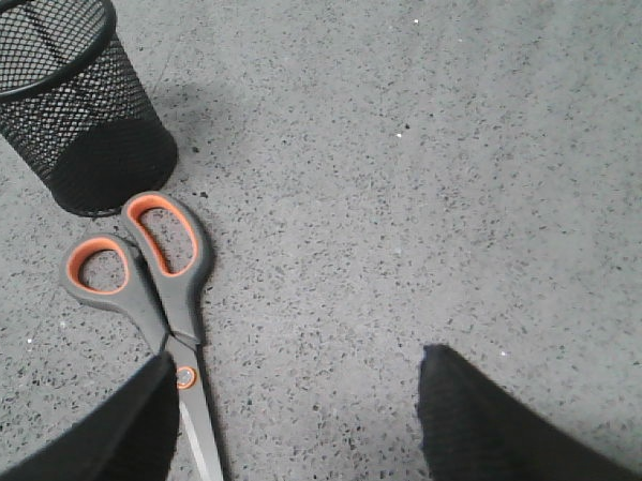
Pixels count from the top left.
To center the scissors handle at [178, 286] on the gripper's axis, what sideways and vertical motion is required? Move the gripper 6.3 centimetres to the left and 4.4 centimetres down.
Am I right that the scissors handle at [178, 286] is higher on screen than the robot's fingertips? Yes.
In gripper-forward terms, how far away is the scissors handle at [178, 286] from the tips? Something like 15.0 centimetres.
